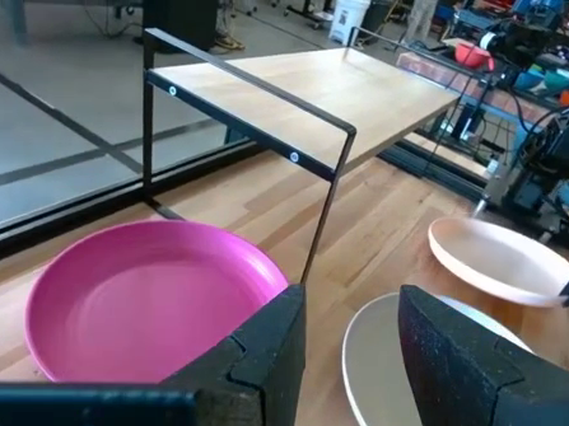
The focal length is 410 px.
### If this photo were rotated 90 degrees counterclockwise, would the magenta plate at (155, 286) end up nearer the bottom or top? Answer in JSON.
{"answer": "bottom"}

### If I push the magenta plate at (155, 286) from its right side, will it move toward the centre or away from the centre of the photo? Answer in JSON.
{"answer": "away from the centre"}

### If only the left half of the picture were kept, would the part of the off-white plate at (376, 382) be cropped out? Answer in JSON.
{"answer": "yes"}

